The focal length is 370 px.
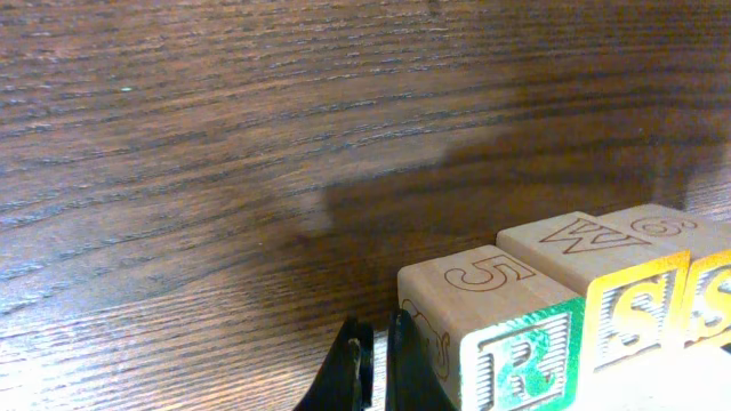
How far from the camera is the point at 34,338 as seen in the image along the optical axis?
0.075 meters

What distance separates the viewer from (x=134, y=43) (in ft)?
0.220

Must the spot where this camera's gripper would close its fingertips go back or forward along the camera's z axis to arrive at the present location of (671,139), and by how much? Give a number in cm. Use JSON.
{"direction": "forward", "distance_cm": 2.1}

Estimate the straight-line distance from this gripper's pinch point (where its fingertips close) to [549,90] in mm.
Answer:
81

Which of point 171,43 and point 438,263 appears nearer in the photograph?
point 171,43

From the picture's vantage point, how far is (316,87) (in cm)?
7.9

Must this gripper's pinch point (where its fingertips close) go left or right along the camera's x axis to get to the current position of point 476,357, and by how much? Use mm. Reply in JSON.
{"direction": "right", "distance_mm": 23}

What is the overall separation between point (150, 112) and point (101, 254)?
0.100 feet

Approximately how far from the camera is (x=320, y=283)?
0.091 m

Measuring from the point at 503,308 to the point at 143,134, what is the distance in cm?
7.9

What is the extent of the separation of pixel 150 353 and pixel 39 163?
0.148 ft

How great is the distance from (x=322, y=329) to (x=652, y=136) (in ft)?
0.376

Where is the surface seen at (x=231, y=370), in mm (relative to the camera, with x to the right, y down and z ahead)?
(-33, 40, 90)

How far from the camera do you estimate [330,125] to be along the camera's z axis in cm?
8.2

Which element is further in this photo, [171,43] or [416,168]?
[416,168]

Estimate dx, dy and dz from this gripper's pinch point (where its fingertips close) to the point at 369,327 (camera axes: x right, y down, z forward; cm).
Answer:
(0.2, -0.2, 0.3)

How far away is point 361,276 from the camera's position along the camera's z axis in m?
0.095

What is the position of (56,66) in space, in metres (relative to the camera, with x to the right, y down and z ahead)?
(-0.054, -0.025, 0.064)

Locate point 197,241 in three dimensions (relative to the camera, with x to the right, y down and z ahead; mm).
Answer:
(-36, 8, 80)

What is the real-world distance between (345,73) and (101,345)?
3.10 inches

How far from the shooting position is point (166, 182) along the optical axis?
2.94 inches

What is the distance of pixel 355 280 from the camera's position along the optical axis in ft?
0.309

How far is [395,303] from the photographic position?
0.100 metres

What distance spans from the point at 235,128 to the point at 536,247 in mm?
76
